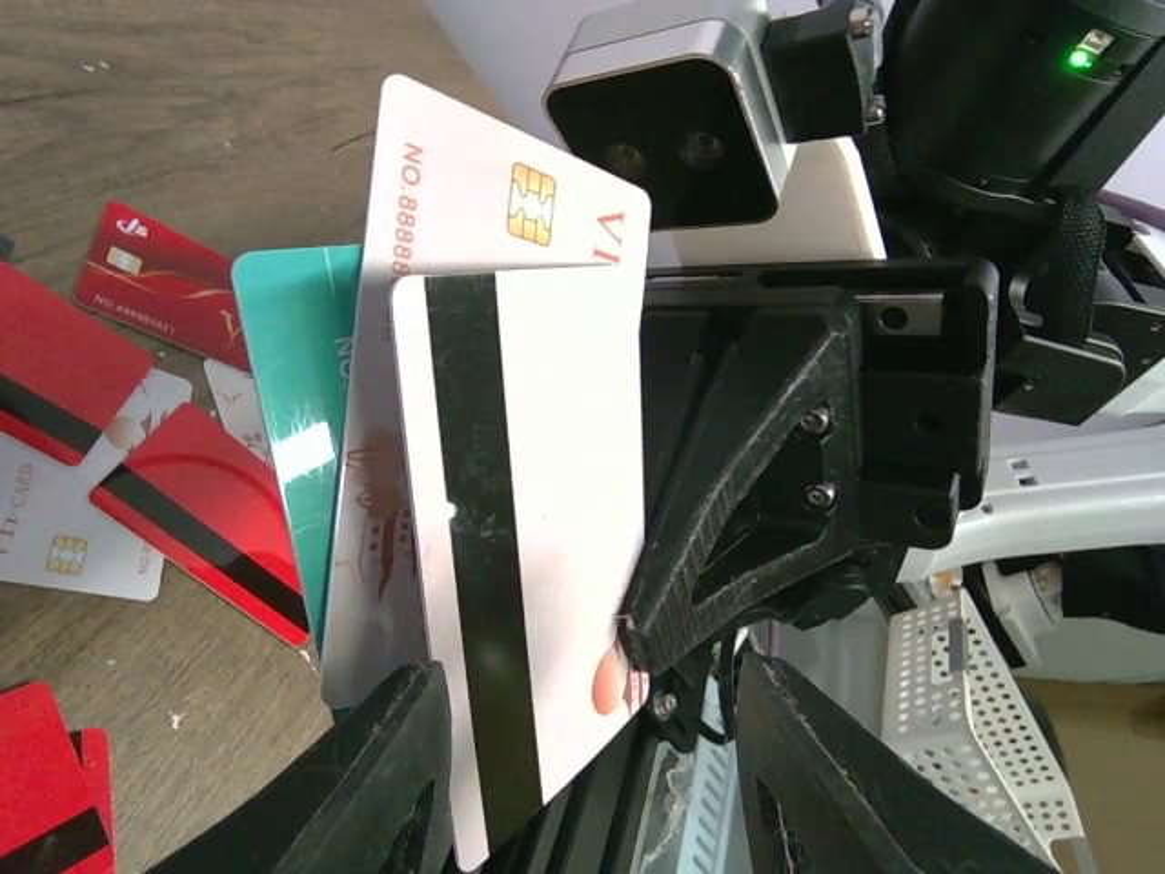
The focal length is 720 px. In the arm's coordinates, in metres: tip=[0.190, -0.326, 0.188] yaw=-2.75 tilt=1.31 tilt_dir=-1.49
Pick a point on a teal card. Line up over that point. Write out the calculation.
Teal card: at (297, 292)
Going straight down, the gripper lands at: (506, 733)
Offset right in the image ≈ -0.054 m
Offset up in the image ≈ 0.036 m
Image right, in the arm's axes = (cos(yaw), sin(yaw)) = (cos(-2.75), sin(-2.75)) = (-0.924, -0.382)
Image up, in the arm's axes = (-sin(yaw), cos(yaw)) = (0.382, -0.924)
Move = offset right · image right + offset up · image up = -0.054 · (-0.924, -0.382) + 0.036 · (0.382, -0.924) = (0.064, -0.013) m
New position = tip + move = (0.190, -0.326) + (0.064, -0.013) = (0.254, -0.339) m
Length of the move = √(0.064² + (-0.013)²) = 0.065 m
Already lined up (within 0.02 m)? 0.065 ≥ 0.02, so no
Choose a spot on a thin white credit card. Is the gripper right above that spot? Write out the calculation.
Thin white credit card: at (516, 359)
Going straight down, the gripper lands at: (506, 733)
Offset right in the image ≈ -0.028 m
Offset up in the image ≈ 0.037 m
Image right, in the arm's axes = (cos(yaw), sin(yaw)) = (cos(-2.75), sin(-2.75)) = (-0.924, -0.382)
Image up, in the arm's axes = (-sin(yaw), cos(yaw)) = (0.382, -0.924)
Move = offset right · image right + offset up · image up = -0.028 · (-0.924, -0.382) + 0.037 · (0.382, -0.924) = (0.040, -0.023) m
New position = tip + move = (0.190, -0.326) + (0.040, -0.023) = (0.230, -0.349) m
Length of the move = √(0.040² + (-0.023)²) = 0.046 m
Lined up (within 0.02 m)? 0.046 ≥ 0.02, so no
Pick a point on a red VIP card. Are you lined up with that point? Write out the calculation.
Red VIP card: at (155, 281)
Going straight down, the gripper lands at: (506, 733)
Offset right in the image ≈ -0.060 m
Offset up in the image ≈ 0.191 m
Image right, in the arm's axes = (cos(yaw), sin(yaw)) = (cos(-2.75), sin(-2.75)) = (-0.924, -0.382)
Image up, in the arm's axes = (-sin(yaw), cos(yaw)) = (0.382, -0.924)
Move = offset right · image right + offset up · image up = -0.060 · (-0.924, -0.382) + 0.191 · (0.382, -0.924) = (0.128, -0.154) m
New position = tip + move = (0.190, -0.326) + (0.128, -0.154) = (0.318, -0.480) m
Length of the move = √(0.128² + (-0.154)²) = 0.200 m
Lined up (within 0.02 m)? 0.200 ≥ 0.02, so no
